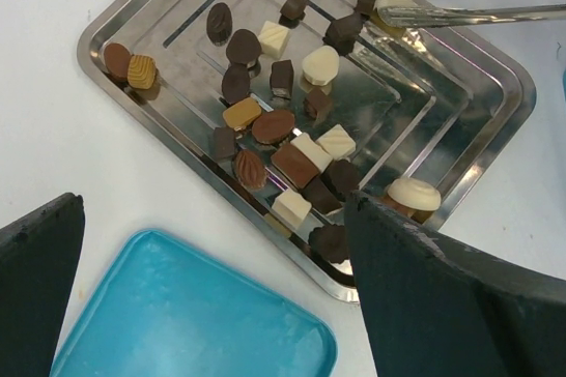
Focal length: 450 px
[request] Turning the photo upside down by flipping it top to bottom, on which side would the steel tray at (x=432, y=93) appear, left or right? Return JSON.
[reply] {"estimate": "right"}
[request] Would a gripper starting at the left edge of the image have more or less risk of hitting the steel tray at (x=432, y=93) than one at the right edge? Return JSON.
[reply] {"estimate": "less"}
